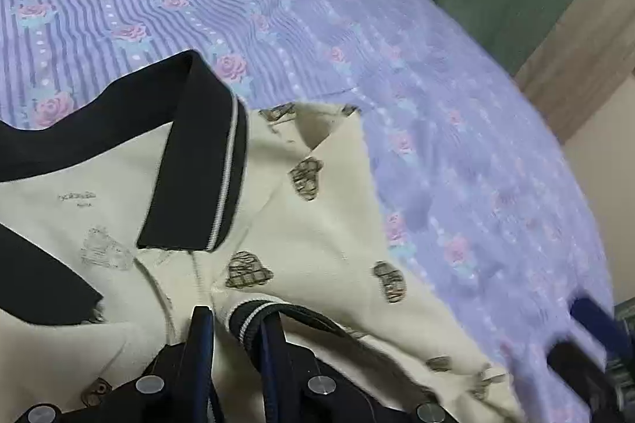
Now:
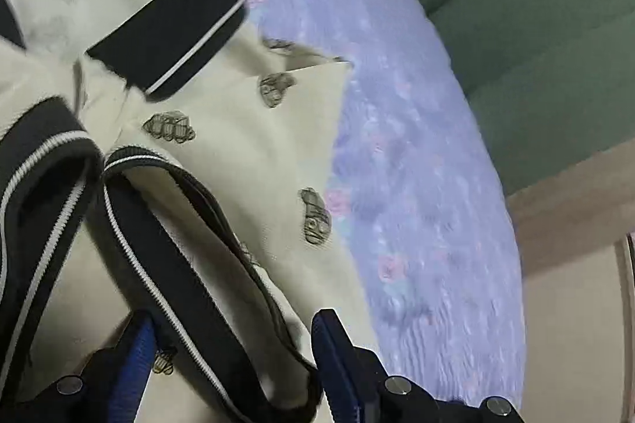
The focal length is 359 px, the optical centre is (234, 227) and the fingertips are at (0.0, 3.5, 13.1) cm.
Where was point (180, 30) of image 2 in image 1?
[204, 172]
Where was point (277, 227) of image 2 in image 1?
[366, 304]
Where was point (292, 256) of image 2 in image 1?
[386, 317]
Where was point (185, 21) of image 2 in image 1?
[204, 155]
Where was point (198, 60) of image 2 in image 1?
[233, 190]
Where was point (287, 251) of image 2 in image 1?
[380, 316]
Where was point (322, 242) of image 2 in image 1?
[403, 296]
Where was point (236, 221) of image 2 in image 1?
[337, 317]
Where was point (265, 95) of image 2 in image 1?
[301, 191]
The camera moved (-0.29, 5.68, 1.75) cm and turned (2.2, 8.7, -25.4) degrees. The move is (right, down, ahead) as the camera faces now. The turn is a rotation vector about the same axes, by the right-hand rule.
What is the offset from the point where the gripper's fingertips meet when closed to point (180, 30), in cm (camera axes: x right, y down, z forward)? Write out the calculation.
Match in image 1: (204, 172)
Lens distortion: too large to triangulate
Depth: about 13.3 cm
Right of the camera: about -2.2 cm
Down from the camera: about -8.2 cm
From the fingertips = (right, down, depth) - fingertips = (-2.2, -8.2, 13.3) - (0.0, 3.5, 13.1) = (-2.2, -11.7, 0.2) cm
Between the fingers? no
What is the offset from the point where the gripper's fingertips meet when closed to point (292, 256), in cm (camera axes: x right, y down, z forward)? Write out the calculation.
Match in image 1: (386, 317)
Lens distortion: too large to triangulate
Depth: about 13.5 cm
Right of the camera = (x - centre x) * depth / focal length = (292 - 234) * 13.5 / 359 = 2.2 cm
Down from the camera = (y - centre y) * depth / focal length = (256 - 227) * 13.5 / 359 = 1.1 cm
From the fingertips = (right, down, depth) - fingertips = (2.2, 1.1, 13.5) - (0.0, 3.5, 13.1) = (2.2, -2.4, 0.4) cm
Between the fingers? no
